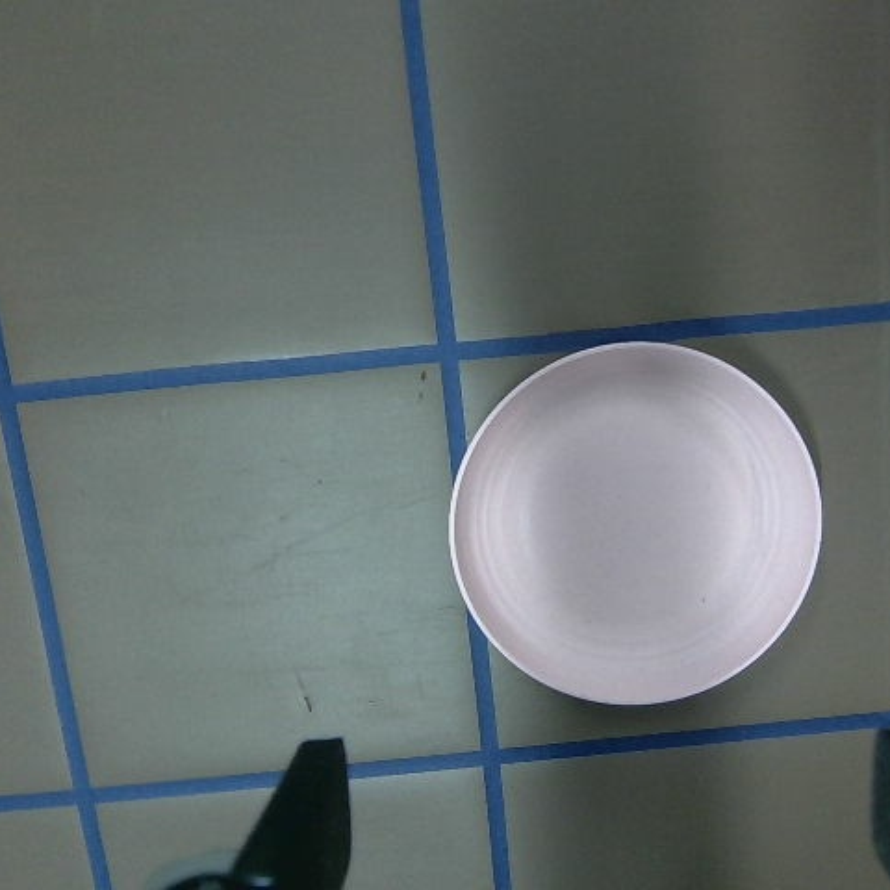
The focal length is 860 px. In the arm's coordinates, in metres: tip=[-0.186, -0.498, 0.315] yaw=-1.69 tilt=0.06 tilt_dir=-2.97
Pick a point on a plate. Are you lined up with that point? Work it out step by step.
Plate: at (636, 501)
Where the gripper would land: (548, 455)
Offset right in the picture ≈ 0.048 m
Offset up in the picture ≈ -0.026 m
Picture right, in the arm's axes = (cos(yaw), sin(yaw)) = (cos(-1.69), sin(-1.69)) = (-0.119, -0.993)
Picture up, in the arm's axes = (-sin(yaw), cos(yaw)) = (0.993, -0.119)
Move = offset right × picture right + offset up × picture up = 0.048 × (-0.119, -0.993) + (-0.026) × (0.993, -0.119) = (-0.032, -0.045) m
Goal = tip + move = (-0.186, -0.498) + (-0.032, -0.045) = (-0.218, -0.543) m
Length of the move = √((-0.032)² + (-0.045)²) = 0.055 m
Lined up (within 0.02 m)? 0.055 ≥ 0.02, so no
